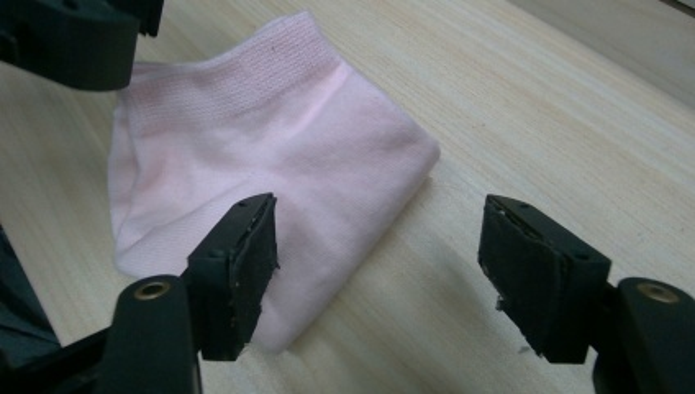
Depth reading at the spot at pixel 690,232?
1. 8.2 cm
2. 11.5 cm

2. 11.5 cm

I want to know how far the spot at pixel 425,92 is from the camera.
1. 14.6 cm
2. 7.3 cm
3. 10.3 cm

1. 14.6 cm

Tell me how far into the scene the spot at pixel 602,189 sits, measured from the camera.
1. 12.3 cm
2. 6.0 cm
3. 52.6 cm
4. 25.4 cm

1. 12.3 cm

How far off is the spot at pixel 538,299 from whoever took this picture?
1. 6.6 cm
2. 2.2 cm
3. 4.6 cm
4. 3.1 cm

1. 6.6 cm

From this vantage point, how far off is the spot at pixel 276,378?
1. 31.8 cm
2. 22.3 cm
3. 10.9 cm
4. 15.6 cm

3. 10.9 cm

